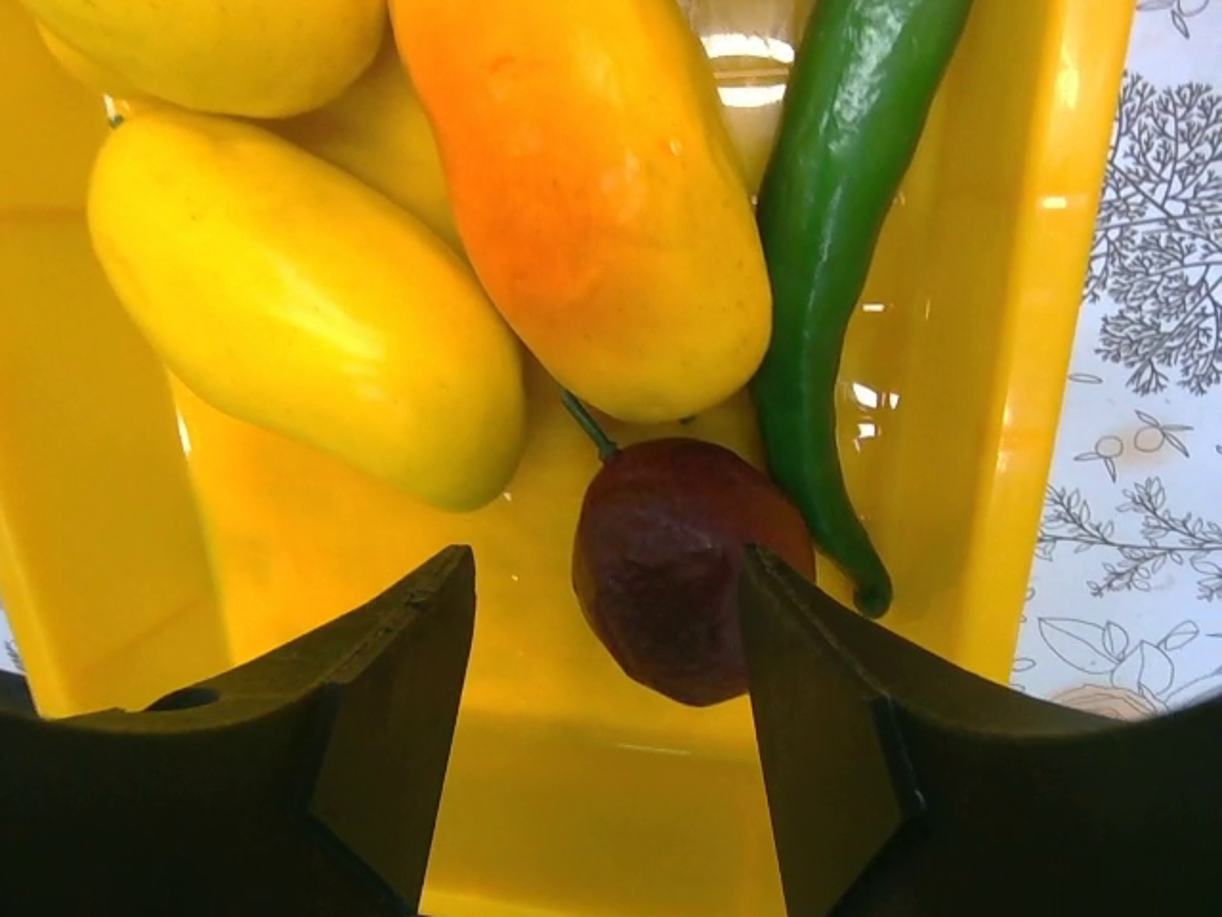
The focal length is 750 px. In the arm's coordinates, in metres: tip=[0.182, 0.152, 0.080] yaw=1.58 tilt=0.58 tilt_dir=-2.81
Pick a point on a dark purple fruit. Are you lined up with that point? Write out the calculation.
Dark purple fruit: at (673, 507)
Where the gripper would land: (623, 525)
Error right in the picture ≈ 0.011 m
Error up in the picture ≈ 0.004 m
Picture right, in the arm's axes = (cos(yaw), sin(yaw)) = (cos(1.58), sin(1.58)) = (-0.009, 1.000)
Picture up, in the arm's axes = (-sin(yaw), cos(yaw)) = (-1.000, -0.009)
Move = error right · picture right + error up · picture up = 0.011 · (-0.009, 1.000) + 0.004 · (-1.000, -0.009) = (-0.004, 0.011) m
Target = tip + move = (0.182, 0.152) + (-0.004, 0.011) = (0.178, 0.163) m
Length of the move = √((-0.004)² + 0.011²) = 0.012 m
Lined up (within 0.02 m)? 0.012 < 0.02, so yes
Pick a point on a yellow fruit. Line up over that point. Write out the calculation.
Yellow fruit: at (287, 291)
Where the gripper would land: (623, 525)
Error right in the picture ≈ -0.071 m
Error up in the picture ≈ 0.050 m
Picture right, in the arm's axes = (cos(yaw), sin(yaw)) = (cos(1.58), sin(1.58)) = (-0.009, 1.000)
Picture up, in the arm's axes = (-sin(yaw), cos(yaw)) = (-1.000, -0.009)
Move = error right · picture right + error up · picture up = -0.071 · (-0.009, 1.000) + 0.050 · (-1.000, -0.009) = (-0.049, -0.071) m
Target = tip + move = (0.182, 0.152) + (-0.049, -0.071) = (0.133, 0.081) m
Length of the move = √((-0.049)² + (-0.071)²) = 0.086 m
Lined up before moving (within 0.02 m)? 0.086 ≥ 0.02, so no
